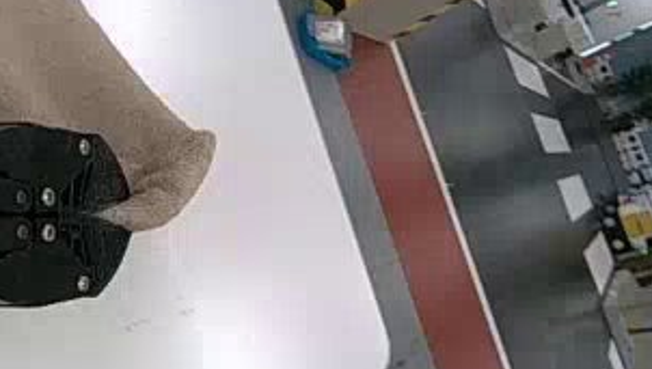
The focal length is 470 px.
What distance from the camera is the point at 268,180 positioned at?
49.8cm

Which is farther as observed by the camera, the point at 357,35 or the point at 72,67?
the point at 357,35

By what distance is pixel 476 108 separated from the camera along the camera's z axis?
434.7 cm

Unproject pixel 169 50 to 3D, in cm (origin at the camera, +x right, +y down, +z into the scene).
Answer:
(-15.2, -13.0, 45.0)

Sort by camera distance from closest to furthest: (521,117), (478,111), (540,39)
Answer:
1. (478,111)
2. (521,117)
3. (540,39)

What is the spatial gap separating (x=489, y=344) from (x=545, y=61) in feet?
24.619

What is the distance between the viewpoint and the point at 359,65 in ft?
8.957

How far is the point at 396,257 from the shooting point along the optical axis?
2.301m

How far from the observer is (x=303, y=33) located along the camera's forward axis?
89.58 inches

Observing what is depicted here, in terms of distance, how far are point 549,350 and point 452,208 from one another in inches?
62.34

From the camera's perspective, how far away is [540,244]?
452.5 cm

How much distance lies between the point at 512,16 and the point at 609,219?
3808 mm

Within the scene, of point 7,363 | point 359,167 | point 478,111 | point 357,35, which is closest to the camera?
point 7,363

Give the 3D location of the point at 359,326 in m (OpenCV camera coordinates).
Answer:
(0.037, 0.163, 0.533)

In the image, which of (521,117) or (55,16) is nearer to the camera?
(55,16)

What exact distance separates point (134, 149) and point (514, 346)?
131.52 inches

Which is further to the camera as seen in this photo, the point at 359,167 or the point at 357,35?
the point at 357,35

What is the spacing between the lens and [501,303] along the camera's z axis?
324.7 centimetres

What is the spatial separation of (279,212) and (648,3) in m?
14.825

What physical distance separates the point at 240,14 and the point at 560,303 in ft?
15.135

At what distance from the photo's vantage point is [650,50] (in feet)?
41.236

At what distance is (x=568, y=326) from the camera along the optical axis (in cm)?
438.5

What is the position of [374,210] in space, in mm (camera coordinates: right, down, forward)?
(229, 127, 2289)
